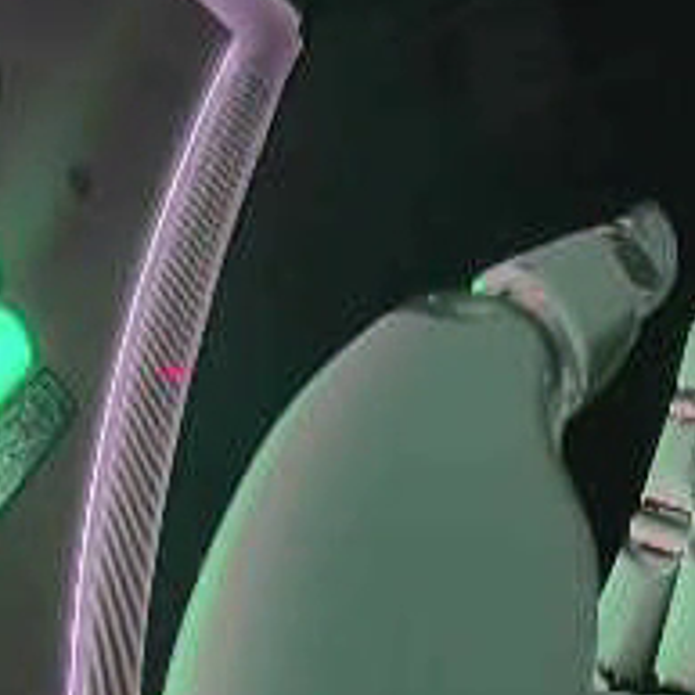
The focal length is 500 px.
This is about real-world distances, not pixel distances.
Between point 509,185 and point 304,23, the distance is 124.9 cm.
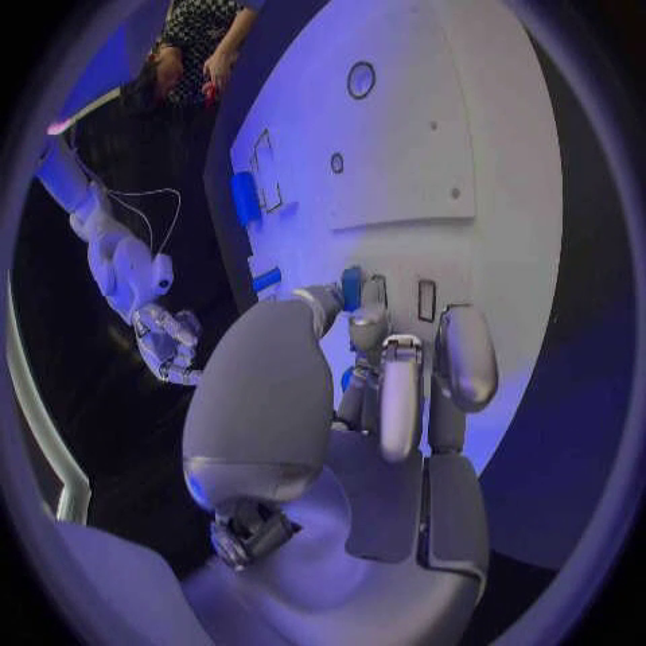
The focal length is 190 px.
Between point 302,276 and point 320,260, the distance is 3.9 cm.
